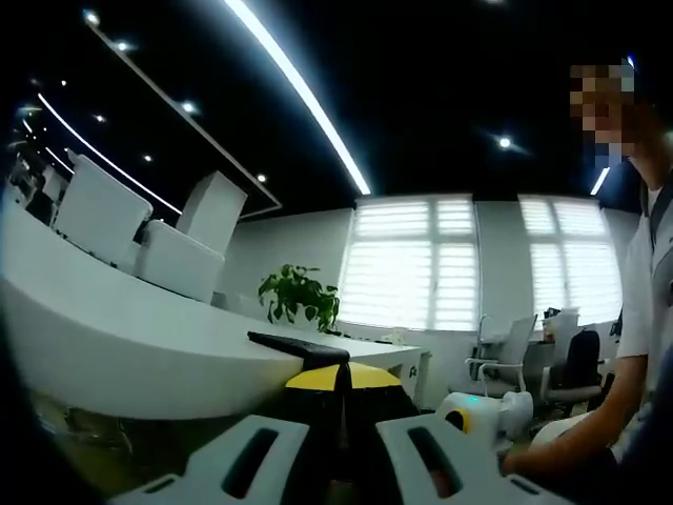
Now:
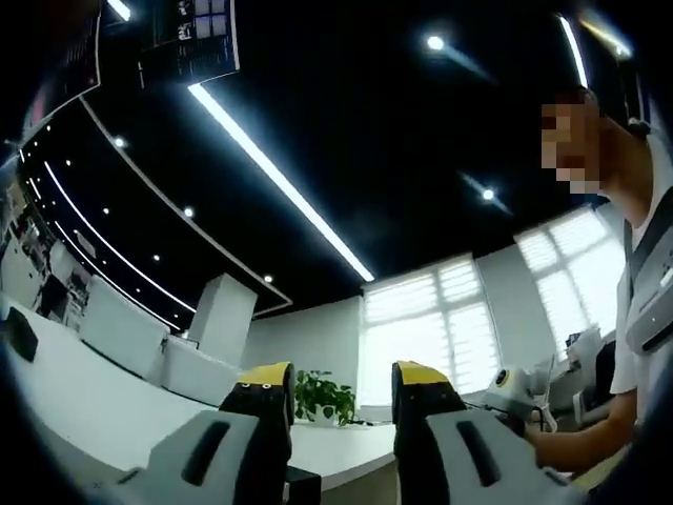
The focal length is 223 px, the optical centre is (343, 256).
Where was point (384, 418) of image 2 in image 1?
[361, 335]
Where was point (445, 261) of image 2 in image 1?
[444, 194]
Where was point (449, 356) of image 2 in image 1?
[431, 287]
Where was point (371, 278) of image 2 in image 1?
[368, 192]
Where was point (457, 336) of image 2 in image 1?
[443, 270]
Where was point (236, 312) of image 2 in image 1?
[223, 212]
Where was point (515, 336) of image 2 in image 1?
[499, 288]
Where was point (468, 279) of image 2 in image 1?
[464, 217]
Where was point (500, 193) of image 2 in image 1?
[516, 144]
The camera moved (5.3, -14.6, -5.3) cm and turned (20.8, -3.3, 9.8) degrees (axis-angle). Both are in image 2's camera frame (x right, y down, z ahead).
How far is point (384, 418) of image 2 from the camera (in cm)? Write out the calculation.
Match in image 1: (361, 335)
Lens distortion: too large to triangulate
Estimated depth: about 196.9 cm
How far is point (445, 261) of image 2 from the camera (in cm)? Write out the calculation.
Match in image 1: (444, 194)
Lens distortion: too large to triangulate
Estimated depth: about 285.7 cm
